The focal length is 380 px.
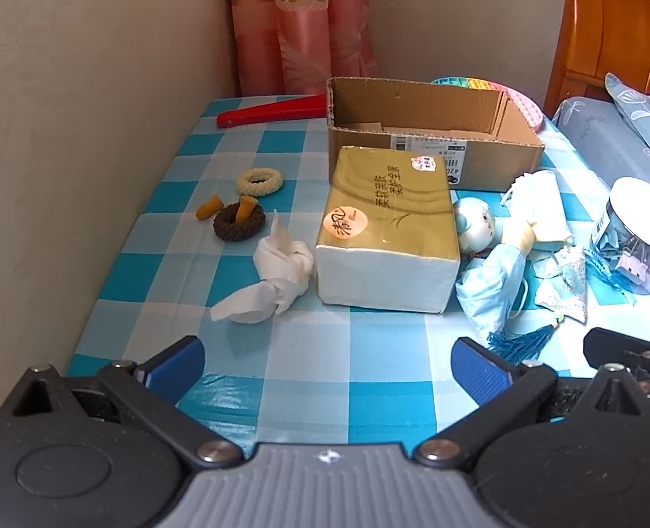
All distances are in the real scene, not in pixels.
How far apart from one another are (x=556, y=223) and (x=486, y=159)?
0.096 metres

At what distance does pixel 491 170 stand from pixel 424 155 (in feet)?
0.306

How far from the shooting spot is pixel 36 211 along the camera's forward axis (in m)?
0.209

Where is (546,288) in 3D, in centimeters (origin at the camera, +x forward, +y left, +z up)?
(26.9, -17.9, -2.1)

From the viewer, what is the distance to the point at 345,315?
0.277 meters

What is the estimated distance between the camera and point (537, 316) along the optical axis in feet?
0.874

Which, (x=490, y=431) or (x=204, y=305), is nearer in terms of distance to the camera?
(x=490, y=431)

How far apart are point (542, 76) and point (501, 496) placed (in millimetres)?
1449

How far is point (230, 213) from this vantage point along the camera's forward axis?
1.113 feet

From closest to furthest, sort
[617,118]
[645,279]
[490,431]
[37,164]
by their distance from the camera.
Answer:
[490,431] → [37,164] → [645,279] → [617,118]

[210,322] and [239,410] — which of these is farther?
[210,322]

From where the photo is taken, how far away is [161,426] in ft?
0.223

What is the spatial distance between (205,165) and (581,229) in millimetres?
431

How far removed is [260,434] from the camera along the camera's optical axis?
21.5 cm

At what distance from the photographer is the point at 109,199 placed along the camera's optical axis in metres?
0.309

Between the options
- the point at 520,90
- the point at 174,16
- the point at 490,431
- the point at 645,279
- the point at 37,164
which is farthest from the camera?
the point at 520,90

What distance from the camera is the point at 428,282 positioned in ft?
0.817

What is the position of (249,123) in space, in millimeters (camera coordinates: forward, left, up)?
(490, 104, 193)

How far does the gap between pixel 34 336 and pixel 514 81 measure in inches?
56.34

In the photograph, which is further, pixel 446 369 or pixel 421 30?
pixel 421 30

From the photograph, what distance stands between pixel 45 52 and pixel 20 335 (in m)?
0.202

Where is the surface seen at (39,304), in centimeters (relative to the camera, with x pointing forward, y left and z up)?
(21.5, 20.6, -3.2)

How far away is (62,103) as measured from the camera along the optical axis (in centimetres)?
22.0
